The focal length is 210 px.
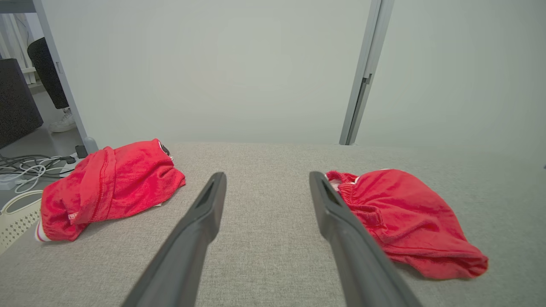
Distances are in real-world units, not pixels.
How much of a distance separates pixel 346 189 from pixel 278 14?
59.2 centimetres

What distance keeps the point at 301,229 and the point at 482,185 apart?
14.75 inches

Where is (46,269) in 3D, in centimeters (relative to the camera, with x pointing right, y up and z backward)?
(-24.7, -11.5, -21.2)

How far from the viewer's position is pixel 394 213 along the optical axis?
24.2 centimetres

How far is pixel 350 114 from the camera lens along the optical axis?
780 millimetres

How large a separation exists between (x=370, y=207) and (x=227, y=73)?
63.0 cm

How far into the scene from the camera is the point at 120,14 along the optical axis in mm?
587

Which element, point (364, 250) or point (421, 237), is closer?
point (364, 250)

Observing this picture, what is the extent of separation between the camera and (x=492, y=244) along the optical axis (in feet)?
0.845

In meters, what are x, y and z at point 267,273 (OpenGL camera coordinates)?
(-0.006, -0.115, -0.218)

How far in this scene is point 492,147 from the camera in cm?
86.5

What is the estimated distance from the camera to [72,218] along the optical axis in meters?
0.235

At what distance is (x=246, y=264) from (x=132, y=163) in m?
0.222

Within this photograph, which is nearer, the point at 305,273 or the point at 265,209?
the point at 305,273

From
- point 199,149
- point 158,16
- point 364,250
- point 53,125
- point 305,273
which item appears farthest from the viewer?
point 53,125

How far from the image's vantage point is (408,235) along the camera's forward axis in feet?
0.739

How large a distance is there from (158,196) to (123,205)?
0.042m

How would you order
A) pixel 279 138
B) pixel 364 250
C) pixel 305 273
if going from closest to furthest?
1. pixel 364 250
2. pixel 305 273
3. pixel 279 138

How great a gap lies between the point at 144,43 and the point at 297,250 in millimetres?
746

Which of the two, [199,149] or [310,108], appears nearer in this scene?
[199,149]

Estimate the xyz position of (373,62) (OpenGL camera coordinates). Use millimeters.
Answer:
(339, 341, -697)

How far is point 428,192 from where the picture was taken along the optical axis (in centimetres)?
27.0

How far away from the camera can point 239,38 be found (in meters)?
0.639
